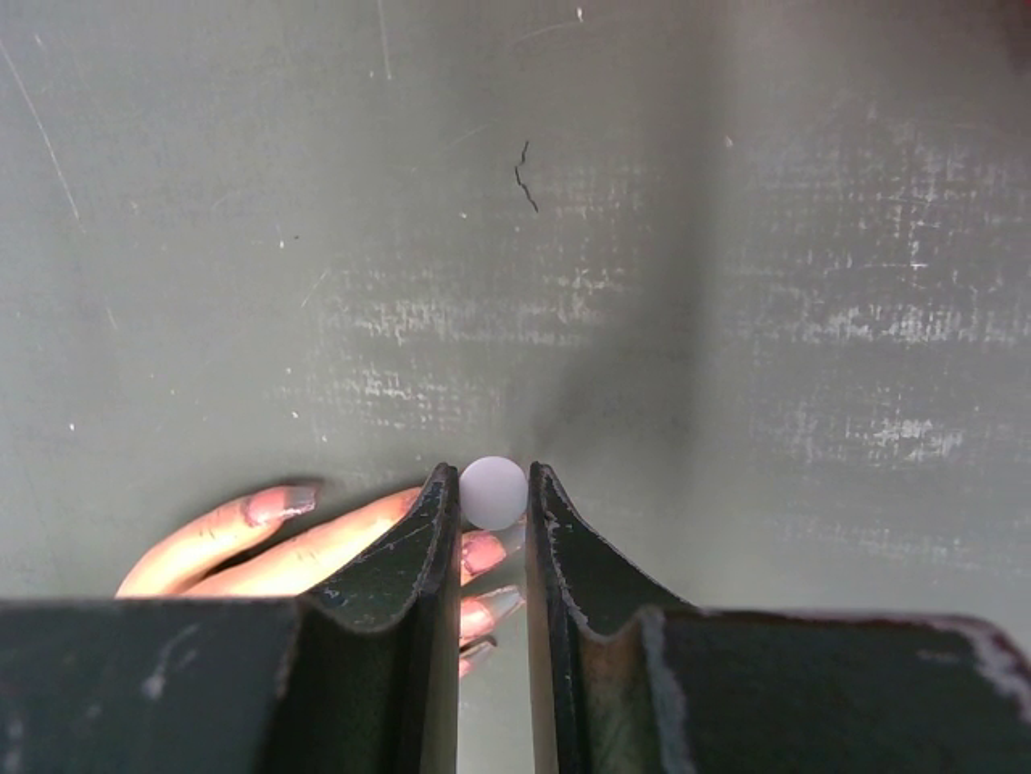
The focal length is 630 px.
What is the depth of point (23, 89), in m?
0.195
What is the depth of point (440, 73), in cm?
15.2
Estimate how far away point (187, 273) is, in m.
0.196
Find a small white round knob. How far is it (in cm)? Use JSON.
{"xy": [492, 484], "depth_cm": 13.3}
